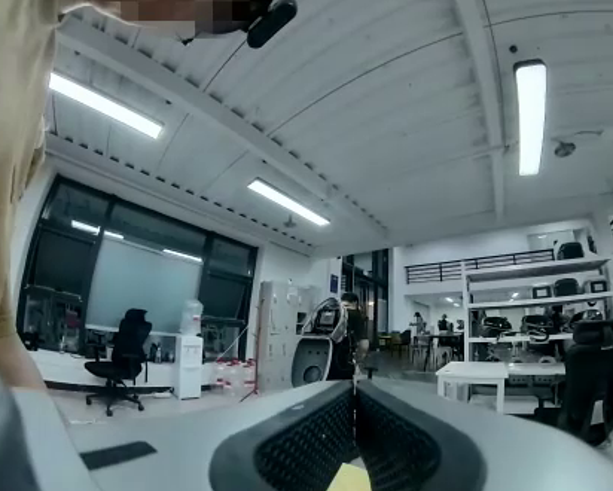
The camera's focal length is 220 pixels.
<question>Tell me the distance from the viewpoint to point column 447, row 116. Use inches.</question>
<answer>Roughly 64.6 in.</answer>
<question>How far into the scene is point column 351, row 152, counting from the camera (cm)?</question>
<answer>I'd estimate 236.1 cm.</answer>
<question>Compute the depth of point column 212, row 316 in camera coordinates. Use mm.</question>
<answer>Somewhere near 3925 mm.</answer>
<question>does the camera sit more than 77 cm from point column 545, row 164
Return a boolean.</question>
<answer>true</answer>
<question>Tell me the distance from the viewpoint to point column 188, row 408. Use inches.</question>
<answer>Point column 188, row 408 sits about 90.3 in away.</answer>
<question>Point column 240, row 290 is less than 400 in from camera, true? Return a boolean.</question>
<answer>true</answer>
